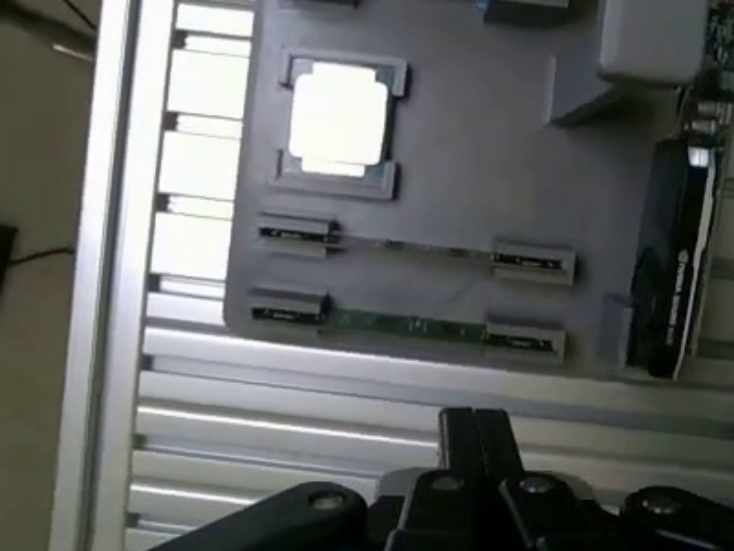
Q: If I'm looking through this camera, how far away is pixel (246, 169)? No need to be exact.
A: About 35 cm.
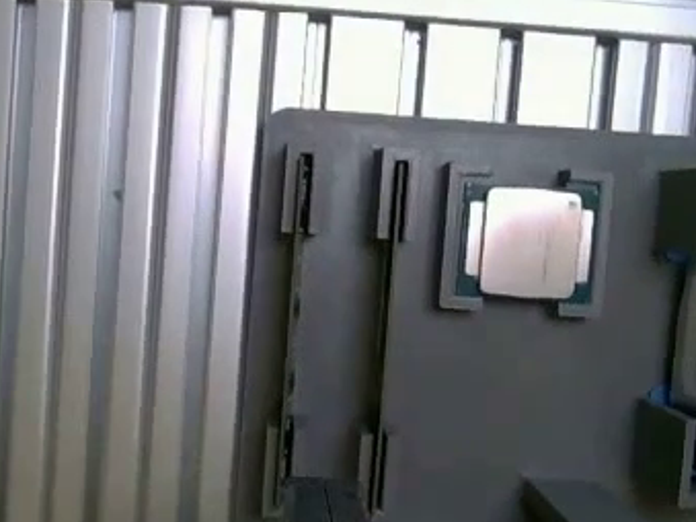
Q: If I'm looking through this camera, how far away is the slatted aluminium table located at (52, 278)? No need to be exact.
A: About 32 cm.
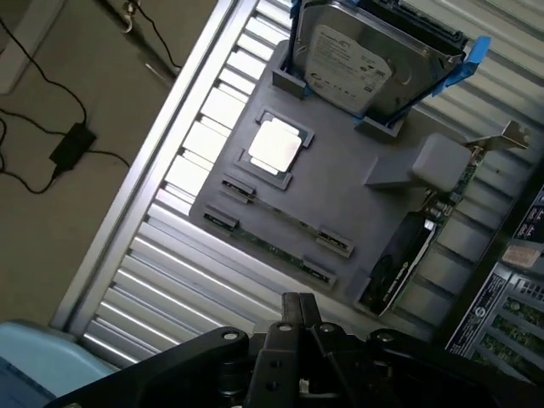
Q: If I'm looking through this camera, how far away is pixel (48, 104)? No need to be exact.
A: About 119 cm.
